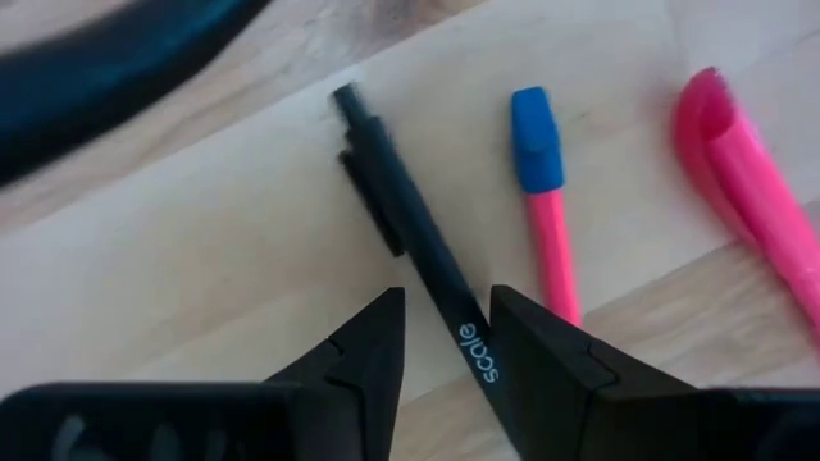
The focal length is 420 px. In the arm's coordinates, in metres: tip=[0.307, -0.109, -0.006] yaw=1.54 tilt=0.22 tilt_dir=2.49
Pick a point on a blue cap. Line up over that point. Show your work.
Blue cap: at (538, 147)
Going straight down, the gripper lands at: (451, 306)
Gap right in the picture ≈ 0.021 m
Gap up in the picture ≈ 0.041 m
Picture right, in the arm's axes = (cos(yaw), sin(yaw)) = (cos(1.54), sin(1.54)) = (0.031, 1.000)
Picture up, in the arm's axes = (-sin(yaw), cos(yaw)) = (-1.000, 0.031)
Move = gap right * picture right + gap up * picture up = 0.021 * (0.031, 1.000) + 0.041 * (-1.000, 0.031) = (-0.040, 0.022) m
New position = tip + move = (0.307, -0.109) + (-0.040, 0.022) = (0.267, -0.087) m
Distance to move = sqrt((-0.040)^2 + 0.022^2) = 0.046 m
Lined up to begin with (within 0.02 m)? 0.046 >= 0.02, so no
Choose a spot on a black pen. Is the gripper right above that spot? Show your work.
Black pen: at (413, 251)
Going straight down, the gripper lands at: (451, 306)
Gap right in the picture ≈ -0.009 m
Gap up in the picture ≈ 0.015 m
Picture right, in the arm's axes = (cos(yaw), sin(yaw)) = (cos(1.54), sin(1.54)) = (0.031, 1.000)
Picture up, in the arm's axes = (-sin(yaw), cos(yaw)) = (-1.000, 0.031)
Move = gap right * picture right + gap up * picture up = -0.009 * (0.031, 1.000) + 0.015 * (-1.000, 0.031) = (-0.015, -0.009) m
New position = tip + move = (0.307, -0.109) + (-0.015, -0.009) = (0.292, -0.118) m
Distance to move = sqrt((-0.015)^2 + (-0.009)^2) = 0.017 m
Lined up (within 0.02 m)? 0.017 < 0.02, so yes
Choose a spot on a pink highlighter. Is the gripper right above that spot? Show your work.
Pink highlighter: at (752, 173)
Going straight down, the gripper lands at: (451, 306)
Gap right in the picture ≈ 0.078 m
Gap up in the picture ≈ 0.034 m
Picture right, in the arm's axes = (cos(yaw), sin(yaw)) = (cos(1.54), sin(1.54)) = (0.031, 1.000)
Picture up, in the arm's axes = (-sin(yaw), cos(yaw)) = (-1.000, 0.031)
Move = gap right * picture right + gap up * picture up = 0.078 * (0.031, 1.000) + 0.034 * (-1.000, 0.031) = (-0.032, 0.079) m
New position = tip + move = (0.307, -0.109) + (-0.032, 0.079) = (0.275, -0.030) m
Distance to move = sqrt((-0.032)^2 + 0.079^2) = 0.085 m
Lined up (within 0.02 m)? 0.085 >= 0.02, so no
